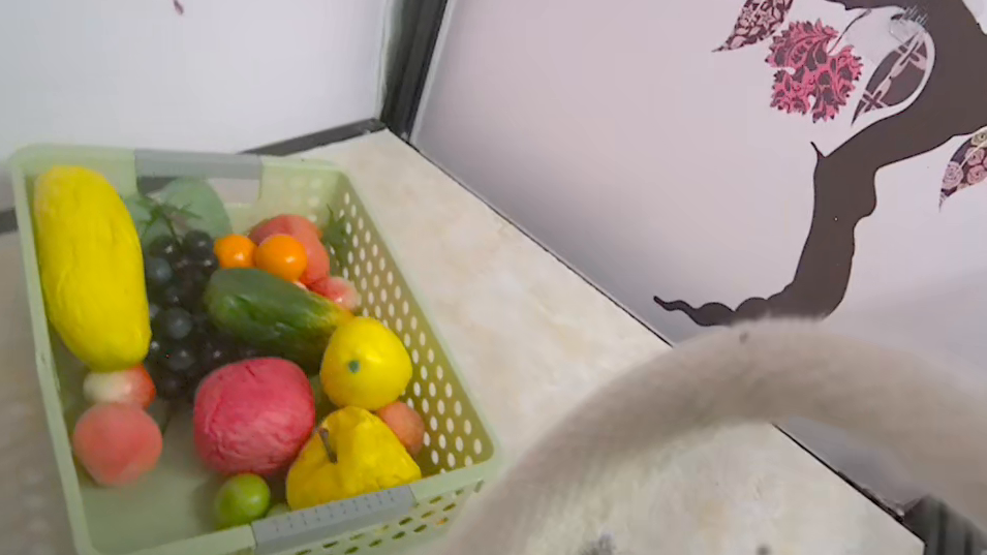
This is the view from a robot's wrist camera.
The bumpy yellow fruit near (89,242) — real length in centimetres? Leave out the unit.
12
Tell me the distance from the viewpoint to the orange fruit near (282,255). Use centimetres. Leave out the unit.
48
Looking at this photo, what's the depth of the bumpy yellow fruit near (89,242) in centimetres? Leave out the unit.
39
